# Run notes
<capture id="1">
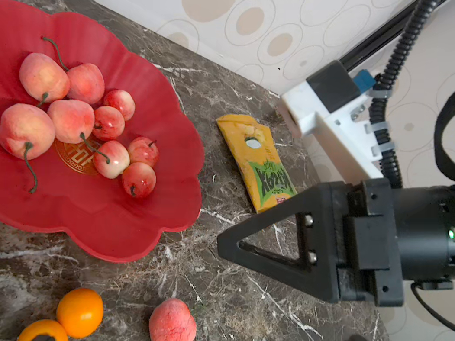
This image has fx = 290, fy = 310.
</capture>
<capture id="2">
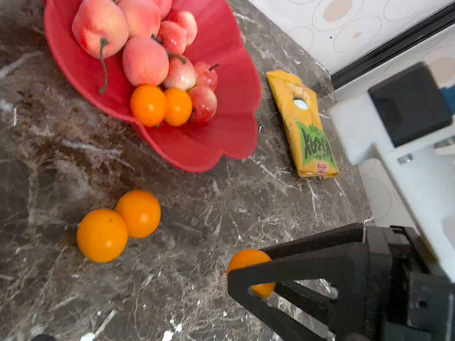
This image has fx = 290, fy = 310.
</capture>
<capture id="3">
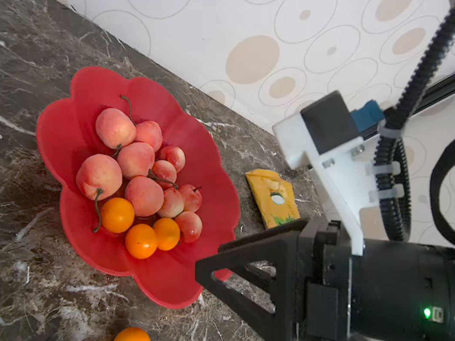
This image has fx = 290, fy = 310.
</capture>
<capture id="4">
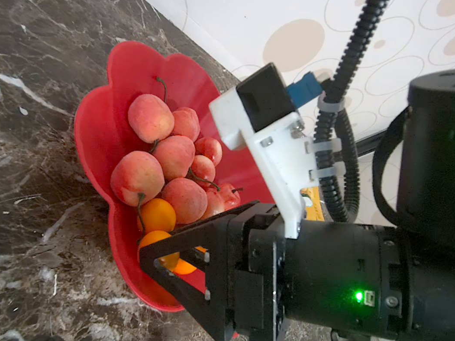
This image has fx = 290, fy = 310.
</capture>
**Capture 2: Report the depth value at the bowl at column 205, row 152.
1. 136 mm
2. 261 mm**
2. 261 mm

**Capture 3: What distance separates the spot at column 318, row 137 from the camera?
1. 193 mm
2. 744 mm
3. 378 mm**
1. 193 mm

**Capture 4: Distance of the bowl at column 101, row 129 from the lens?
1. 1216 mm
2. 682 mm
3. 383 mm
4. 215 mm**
4. 215 mm

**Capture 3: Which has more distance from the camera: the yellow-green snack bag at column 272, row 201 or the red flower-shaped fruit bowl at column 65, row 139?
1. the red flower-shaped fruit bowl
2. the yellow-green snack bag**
2. the yellow-green snack bag

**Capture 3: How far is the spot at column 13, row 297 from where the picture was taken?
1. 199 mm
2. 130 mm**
1. 199 mm

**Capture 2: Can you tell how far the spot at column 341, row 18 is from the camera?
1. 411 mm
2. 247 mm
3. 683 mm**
3. 683 mm

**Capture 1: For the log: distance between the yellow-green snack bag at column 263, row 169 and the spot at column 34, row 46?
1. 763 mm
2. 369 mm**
2. 369 mm

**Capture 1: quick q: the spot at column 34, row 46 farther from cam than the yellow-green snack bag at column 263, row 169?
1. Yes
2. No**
2. No

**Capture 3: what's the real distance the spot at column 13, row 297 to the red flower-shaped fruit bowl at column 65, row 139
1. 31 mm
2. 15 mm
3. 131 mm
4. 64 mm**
3. 131 mm

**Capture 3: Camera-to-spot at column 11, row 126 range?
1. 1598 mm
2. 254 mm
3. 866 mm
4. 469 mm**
2. 254 mm

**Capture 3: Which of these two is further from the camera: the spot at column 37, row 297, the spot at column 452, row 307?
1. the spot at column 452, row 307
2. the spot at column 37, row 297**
2. the spot at column 37, row 297

